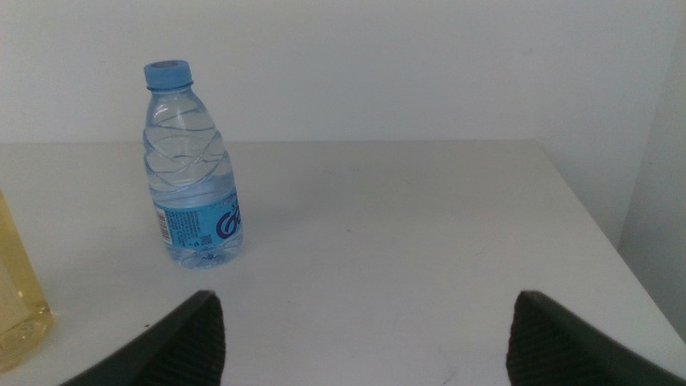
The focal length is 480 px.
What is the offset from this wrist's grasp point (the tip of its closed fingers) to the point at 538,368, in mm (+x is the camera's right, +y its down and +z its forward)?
(34, 5, -16)

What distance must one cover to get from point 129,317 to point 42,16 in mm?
444

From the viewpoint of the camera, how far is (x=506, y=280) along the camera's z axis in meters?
0.381

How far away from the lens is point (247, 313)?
357 mm

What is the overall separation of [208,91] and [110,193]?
18.3cm

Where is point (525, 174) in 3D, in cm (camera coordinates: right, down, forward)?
(20.6, -2.1, 54.9)

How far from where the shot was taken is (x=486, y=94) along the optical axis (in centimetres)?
61.4

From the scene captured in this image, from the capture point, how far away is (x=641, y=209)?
0.643 metres

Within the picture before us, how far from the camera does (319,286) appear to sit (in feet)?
1.248

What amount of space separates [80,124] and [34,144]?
66 millimetres

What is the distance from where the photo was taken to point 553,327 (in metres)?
0.096

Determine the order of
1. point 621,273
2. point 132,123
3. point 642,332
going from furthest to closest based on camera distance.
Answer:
1. point 132,123
2. point 621,273
3. point 642,332

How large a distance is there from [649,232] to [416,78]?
0.358 m

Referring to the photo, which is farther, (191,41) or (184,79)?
(191,41)

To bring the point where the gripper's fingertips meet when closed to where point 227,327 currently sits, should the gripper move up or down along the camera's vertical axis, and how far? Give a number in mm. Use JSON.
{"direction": "down", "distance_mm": 64}

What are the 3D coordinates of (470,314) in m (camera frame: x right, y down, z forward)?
(0.091, 0.087, 0.347)

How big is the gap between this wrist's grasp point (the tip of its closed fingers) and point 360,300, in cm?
25.1

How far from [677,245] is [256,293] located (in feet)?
1.612

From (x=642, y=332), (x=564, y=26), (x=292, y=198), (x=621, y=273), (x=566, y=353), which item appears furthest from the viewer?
(x=564, y=26)

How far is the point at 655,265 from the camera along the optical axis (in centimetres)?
61.0

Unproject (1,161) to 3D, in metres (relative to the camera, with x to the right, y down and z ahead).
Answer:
(-0.429, -0.039, 0.611)

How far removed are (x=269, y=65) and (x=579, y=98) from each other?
389mm

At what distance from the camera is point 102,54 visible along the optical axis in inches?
24.25

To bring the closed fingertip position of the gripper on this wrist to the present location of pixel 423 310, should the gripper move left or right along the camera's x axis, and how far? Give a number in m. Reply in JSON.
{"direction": "right", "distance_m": 0.052}

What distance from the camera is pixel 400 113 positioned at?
0.631 metres

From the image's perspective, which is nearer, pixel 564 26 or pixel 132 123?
pixel 564 26

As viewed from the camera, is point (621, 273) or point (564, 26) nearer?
point (621, 273)
